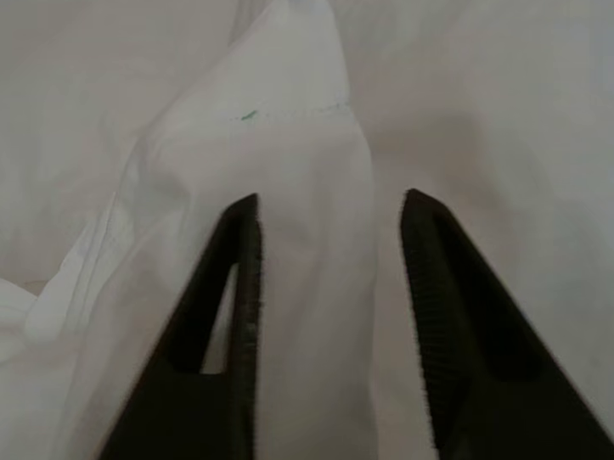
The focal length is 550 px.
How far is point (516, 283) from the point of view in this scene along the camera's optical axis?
149 mm

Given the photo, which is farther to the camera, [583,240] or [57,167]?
[57,167]

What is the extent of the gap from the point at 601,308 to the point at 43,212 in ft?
1.339

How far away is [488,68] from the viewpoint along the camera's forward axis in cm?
16.6

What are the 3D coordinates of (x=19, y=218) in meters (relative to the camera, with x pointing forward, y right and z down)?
(0.437, -0.233, -0.009)

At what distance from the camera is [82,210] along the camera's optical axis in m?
0.417

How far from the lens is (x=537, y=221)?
148 millimetres

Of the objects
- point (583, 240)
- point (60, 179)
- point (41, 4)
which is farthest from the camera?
point (41, 4)

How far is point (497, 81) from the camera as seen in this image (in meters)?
0.163

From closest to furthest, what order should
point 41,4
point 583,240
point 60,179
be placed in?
point 583,240, point 60,179, point 41,4

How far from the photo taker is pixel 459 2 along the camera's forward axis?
181 mm

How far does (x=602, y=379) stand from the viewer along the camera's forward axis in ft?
0.443

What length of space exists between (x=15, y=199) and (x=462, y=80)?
40.5cm

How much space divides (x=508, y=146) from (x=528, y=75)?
2.2cm

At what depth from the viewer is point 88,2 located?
1.937 feet

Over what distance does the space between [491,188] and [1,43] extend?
635 mm

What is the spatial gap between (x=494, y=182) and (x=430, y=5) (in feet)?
0.228

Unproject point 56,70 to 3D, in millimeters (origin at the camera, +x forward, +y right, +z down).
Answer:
(534, -248, -158)

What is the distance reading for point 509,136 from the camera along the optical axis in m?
0.156

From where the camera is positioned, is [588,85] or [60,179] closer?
[588,85]

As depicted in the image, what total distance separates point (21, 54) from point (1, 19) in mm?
112

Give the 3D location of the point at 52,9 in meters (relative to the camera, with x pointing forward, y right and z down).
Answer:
(0.612, -0.290, -0.250)

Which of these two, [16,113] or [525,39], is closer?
[525,39]
